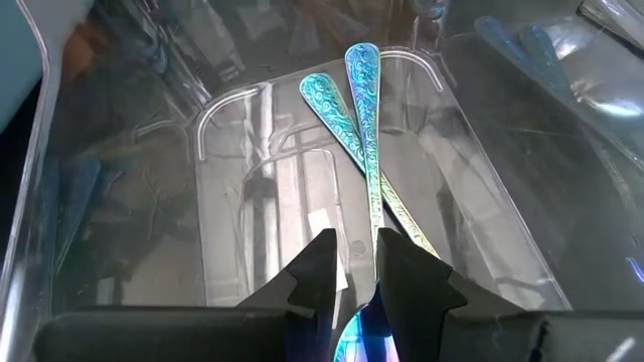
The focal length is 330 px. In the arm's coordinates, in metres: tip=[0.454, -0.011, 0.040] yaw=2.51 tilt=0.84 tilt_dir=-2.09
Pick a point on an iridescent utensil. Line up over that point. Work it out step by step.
Iridescent utensil: at (318, 88)
Going straight down, the gripper lands at: (360, 273)
Gap right in the picture: about -0.020 m
Gap up in the picture: about 0.110 m
Picture right, in the arm's axes = (cos(yaw), sin(yaw)) = (cos(2.51), sin(2.51)) = (-0.807, 0.590)
Picture up, in the arm's axes = (-sin(yaw), cos(yaw)) = (-0.590, -0.807)
Move = gap right * picture right + gap up * picture up = -0.020 * (-0.807, 0.590) + 0.110 * (-0.590, -0.807) = (-0.049, -0.101) m
Target = tip + move = (0.454, -0.011) + (-0.049, -0.101) = (0.405, -0.112) m
Distance to move = sqrt((-0.049)^2 + (-0.101)^2) = 0.112 m
Lined up already (within 0.02 m)? 0.112 >= 0.02, so no
